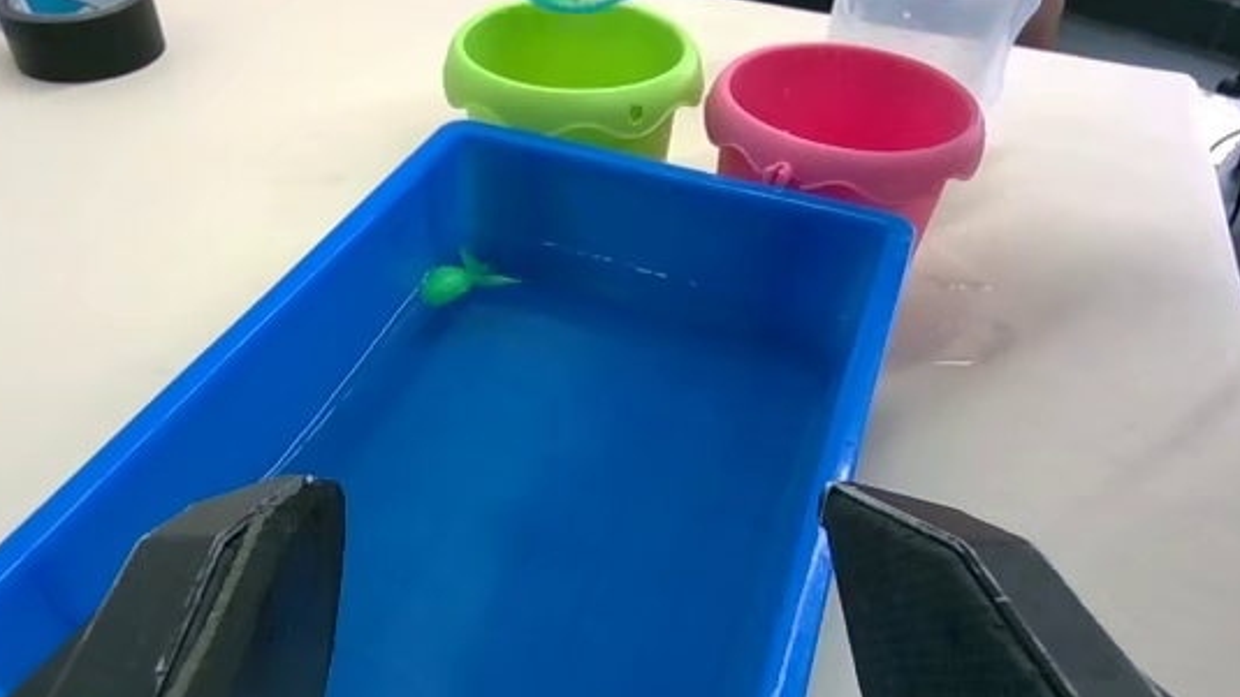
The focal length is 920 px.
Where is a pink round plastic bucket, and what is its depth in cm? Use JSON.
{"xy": [861, 123], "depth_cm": 43.1}
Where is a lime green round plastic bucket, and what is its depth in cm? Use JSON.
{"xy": [617, 100], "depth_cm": 38.5}
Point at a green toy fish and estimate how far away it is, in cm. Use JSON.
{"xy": [448, 283], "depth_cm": 39.0}
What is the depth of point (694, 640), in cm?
27.6
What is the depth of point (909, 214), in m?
0.375
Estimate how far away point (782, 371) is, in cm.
37.4
